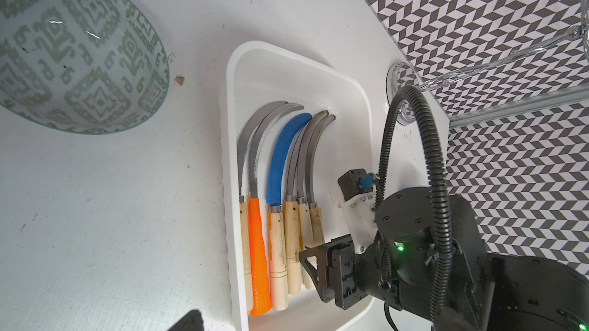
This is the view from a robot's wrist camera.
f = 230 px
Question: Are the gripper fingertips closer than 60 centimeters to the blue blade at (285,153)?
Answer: Yes

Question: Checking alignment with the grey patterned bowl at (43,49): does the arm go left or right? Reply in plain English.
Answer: To reach the grey patterned bowl at (43,49), the hand has to go left.

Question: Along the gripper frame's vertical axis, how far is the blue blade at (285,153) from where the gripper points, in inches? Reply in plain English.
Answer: The up/down move of the end effector in its own frame that lines it up with the blue blade at (285,153) is 1.8 inches down.

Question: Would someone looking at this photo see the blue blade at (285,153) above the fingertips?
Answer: Yes.

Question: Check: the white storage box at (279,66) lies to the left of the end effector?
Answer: Yes

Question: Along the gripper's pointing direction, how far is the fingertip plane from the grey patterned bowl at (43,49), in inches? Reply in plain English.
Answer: The forward distance from the fingertips along the gripper's pointing direction to the grey patterned bowl at (43,49) is 6.2 inches.

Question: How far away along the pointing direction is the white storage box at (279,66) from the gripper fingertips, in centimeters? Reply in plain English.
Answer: Moving straight along its axis, the tool tip reaches the level of the white storage box at (279,66) after 27.0 centimeters.

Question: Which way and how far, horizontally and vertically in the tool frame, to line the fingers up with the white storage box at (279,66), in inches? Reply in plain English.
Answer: In the tool frame, pointing the fingers straight at the white storage box at (279,66) calls for a shift of 1.3 inches to the left and 2.9 inches up.

